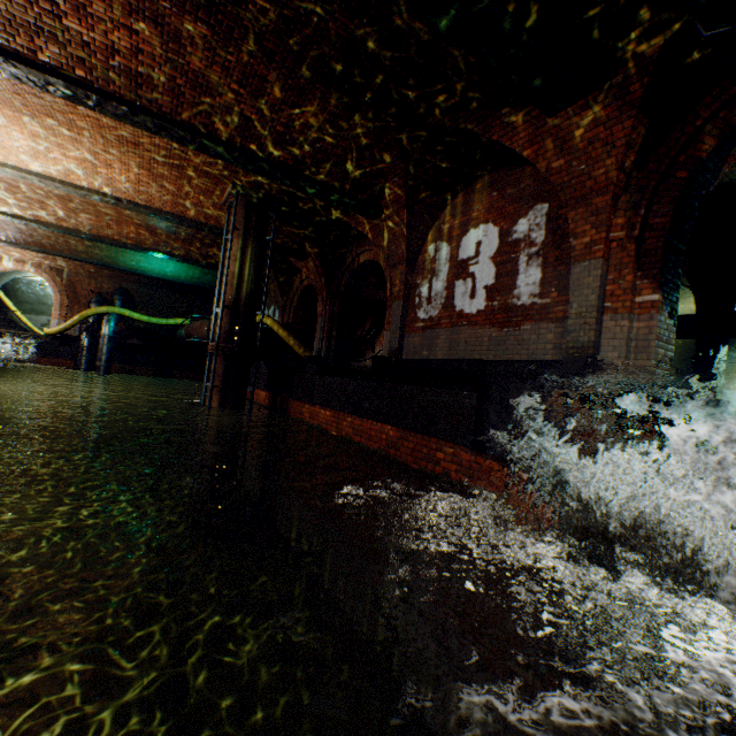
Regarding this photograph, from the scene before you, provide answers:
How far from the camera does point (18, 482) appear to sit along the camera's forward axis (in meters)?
13.6

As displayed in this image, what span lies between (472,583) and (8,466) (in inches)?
744

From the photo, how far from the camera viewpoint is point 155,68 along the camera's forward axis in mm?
5973

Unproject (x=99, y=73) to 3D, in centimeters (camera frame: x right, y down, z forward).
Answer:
(-441, -484, 604)

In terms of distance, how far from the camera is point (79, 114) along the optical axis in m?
7.43

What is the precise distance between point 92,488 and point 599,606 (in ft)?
55.2

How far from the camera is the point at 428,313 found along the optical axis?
9188mm

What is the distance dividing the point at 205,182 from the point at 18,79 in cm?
400

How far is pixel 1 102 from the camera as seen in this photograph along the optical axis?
24.7 ft

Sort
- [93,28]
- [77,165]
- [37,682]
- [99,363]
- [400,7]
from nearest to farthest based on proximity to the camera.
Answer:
[400,7], [93,28], [37,682], [77,165], [99,363]

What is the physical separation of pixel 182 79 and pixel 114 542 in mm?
11294

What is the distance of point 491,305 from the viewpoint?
753 cm

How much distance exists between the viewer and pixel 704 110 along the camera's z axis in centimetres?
478

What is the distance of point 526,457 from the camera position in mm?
3916

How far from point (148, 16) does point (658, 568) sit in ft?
28.8

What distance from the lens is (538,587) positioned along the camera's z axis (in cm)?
373

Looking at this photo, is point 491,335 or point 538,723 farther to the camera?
point 491,335

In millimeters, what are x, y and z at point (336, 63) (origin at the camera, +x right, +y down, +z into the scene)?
(-484, -4656, 5633)

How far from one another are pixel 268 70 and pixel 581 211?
549cm

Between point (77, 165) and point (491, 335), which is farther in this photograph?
point (77, 165)

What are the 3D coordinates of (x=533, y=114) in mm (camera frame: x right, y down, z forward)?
(2565, -3941, 5719)

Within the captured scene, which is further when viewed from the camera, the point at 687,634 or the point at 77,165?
the point at 77,165

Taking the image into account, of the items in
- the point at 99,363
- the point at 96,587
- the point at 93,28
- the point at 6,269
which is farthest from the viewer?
the point at 6,269
